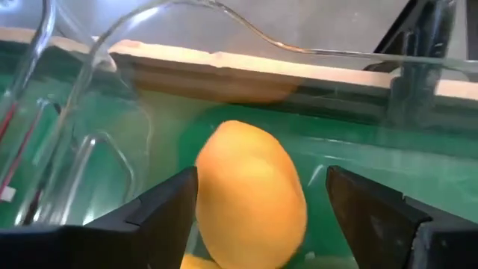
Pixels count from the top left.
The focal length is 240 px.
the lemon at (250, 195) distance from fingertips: 1.1 cm
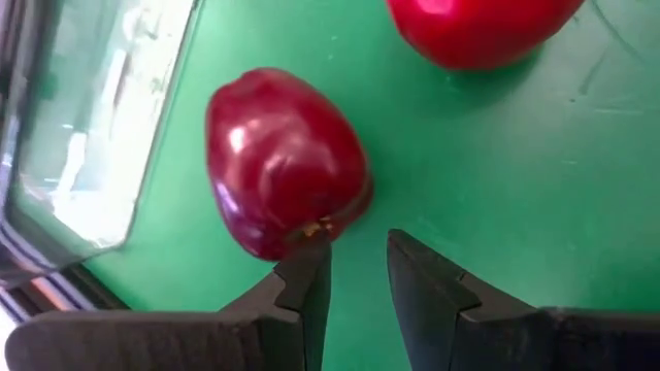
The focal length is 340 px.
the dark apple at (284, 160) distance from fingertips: 4.2 cm
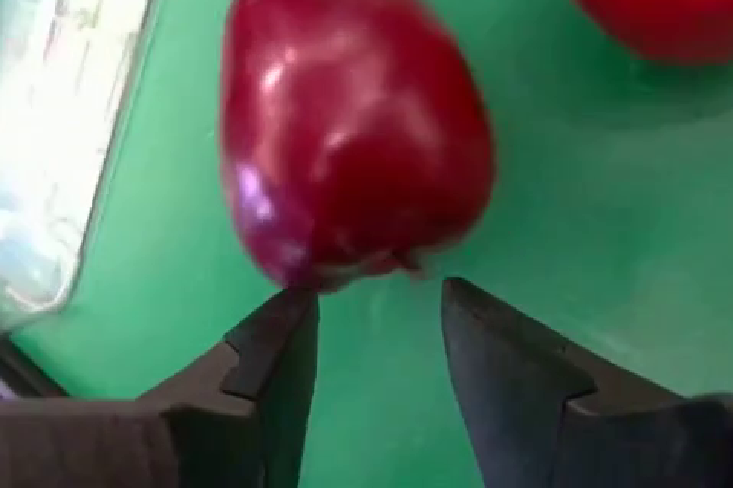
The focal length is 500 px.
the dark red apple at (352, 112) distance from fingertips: 4.2 cm
